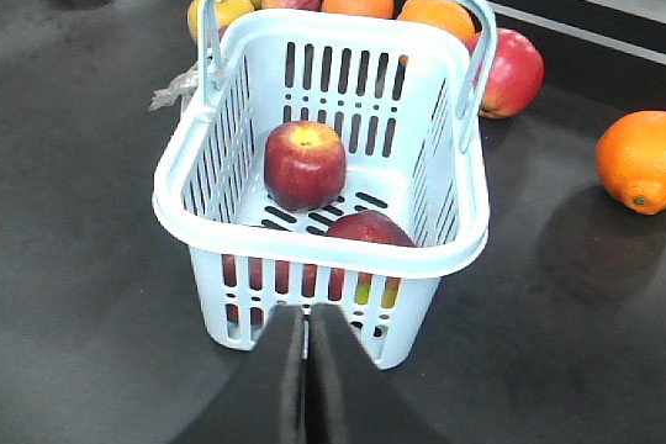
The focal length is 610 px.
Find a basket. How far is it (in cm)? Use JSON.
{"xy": [281, 67], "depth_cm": 52.4}
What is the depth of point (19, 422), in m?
0.385
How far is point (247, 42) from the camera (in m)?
0.493
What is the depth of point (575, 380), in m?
0.442
